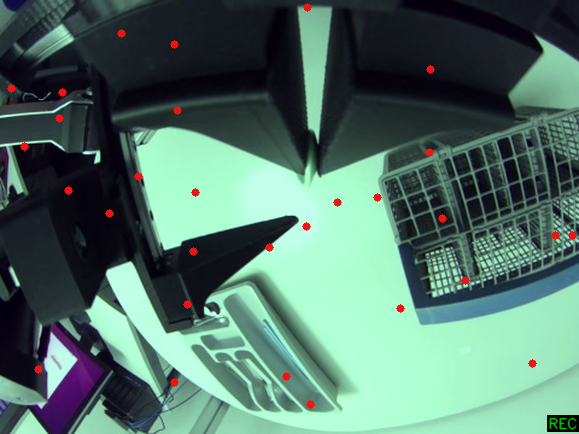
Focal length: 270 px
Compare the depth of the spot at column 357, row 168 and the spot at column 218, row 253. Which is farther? the spot at column 357, row 168
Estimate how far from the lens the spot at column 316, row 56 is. 294 millimetres
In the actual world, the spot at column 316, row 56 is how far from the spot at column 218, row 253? 272 millimetres
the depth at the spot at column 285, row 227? 162 millimetres
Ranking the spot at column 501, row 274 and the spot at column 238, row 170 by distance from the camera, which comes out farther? the spot at column 238, row 170
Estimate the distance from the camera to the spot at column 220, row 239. 163 millimetres
